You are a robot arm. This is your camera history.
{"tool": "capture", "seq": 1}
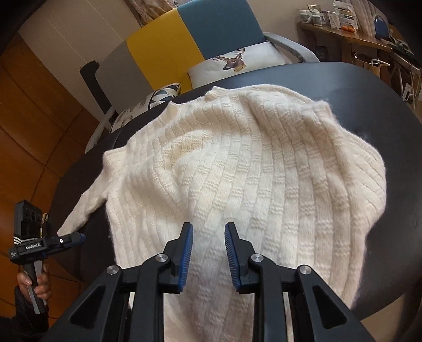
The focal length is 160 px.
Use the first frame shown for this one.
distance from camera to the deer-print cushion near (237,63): 0.59 m
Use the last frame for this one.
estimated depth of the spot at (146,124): 0.44 m
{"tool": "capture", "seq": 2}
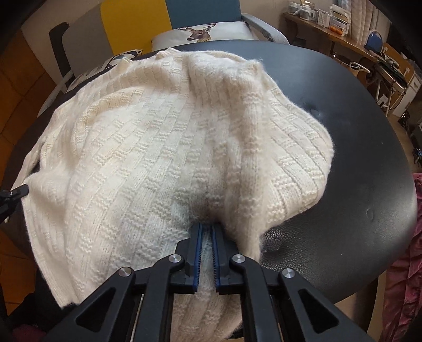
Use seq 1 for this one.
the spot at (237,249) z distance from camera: 0.09 m
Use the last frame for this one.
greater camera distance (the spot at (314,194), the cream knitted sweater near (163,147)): The cream knitted sweater near (163,147)
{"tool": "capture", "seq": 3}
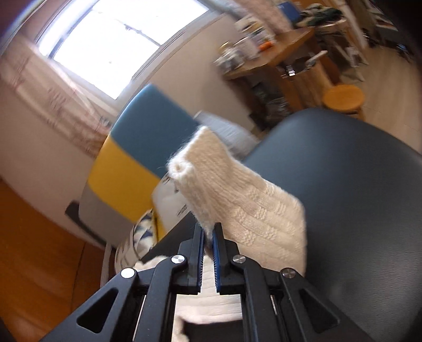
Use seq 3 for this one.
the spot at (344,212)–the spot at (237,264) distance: 0.16 m
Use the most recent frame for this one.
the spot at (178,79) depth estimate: 0.93 m
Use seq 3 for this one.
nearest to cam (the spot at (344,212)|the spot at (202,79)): The spot at (344,212)
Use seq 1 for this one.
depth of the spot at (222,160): 0.21 m
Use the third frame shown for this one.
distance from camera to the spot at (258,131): 1.13 m
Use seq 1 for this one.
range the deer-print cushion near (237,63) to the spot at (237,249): 0.78 m
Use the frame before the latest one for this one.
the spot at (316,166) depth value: 0.11 m
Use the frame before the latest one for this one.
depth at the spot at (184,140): 0.15 m
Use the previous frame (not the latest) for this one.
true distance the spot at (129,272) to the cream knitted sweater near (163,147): 0.11 m
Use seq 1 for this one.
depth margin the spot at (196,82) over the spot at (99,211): 0.36 m
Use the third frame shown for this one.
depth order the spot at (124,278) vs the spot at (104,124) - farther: The spot at (104,124)
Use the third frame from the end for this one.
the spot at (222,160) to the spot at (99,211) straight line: 0.33 m
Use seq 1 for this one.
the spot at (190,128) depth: 0.30 m
